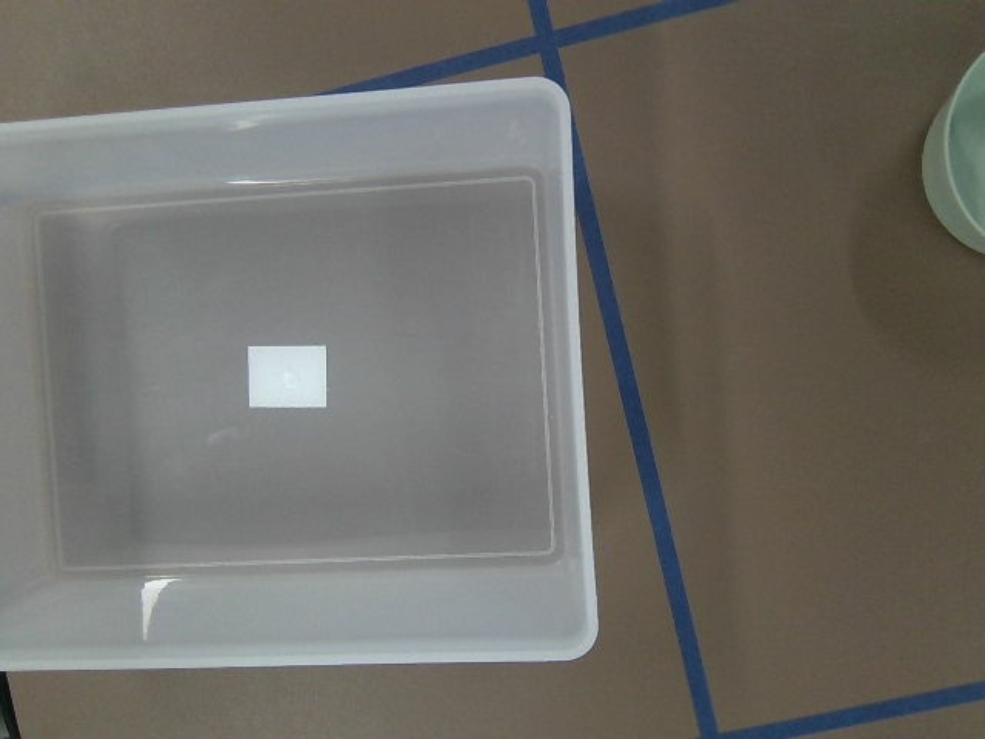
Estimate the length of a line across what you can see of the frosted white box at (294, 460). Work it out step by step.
Physical span ~ 24.2 cm
Endpoints: (287, 100), (298, 662)
Span in pixels = sqrt((298 - 287)**2 + (662 - 100)**2) = 562 px
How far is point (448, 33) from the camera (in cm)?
39.4
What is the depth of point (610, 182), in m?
0.39
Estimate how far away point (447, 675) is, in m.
0.40
